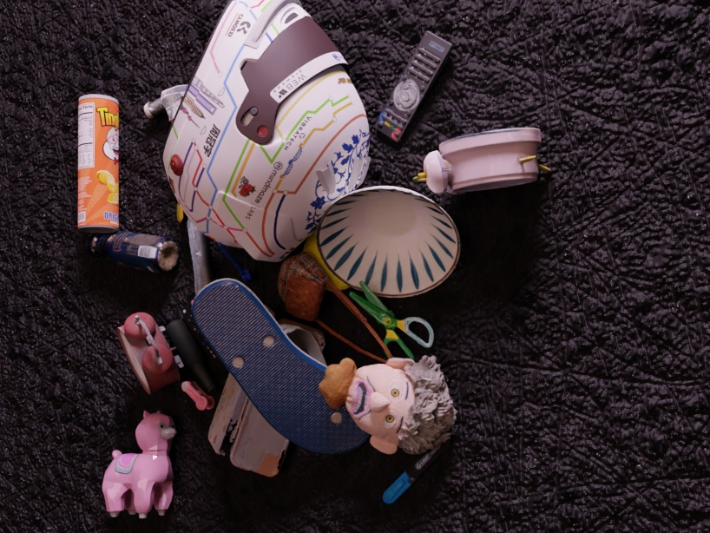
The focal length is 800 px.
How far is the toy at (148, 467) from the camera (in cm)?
120.3
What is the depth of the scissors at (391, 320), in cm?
101.9
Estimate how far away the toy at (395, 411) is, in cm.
98.4
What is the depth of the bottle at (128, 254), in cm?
123.9
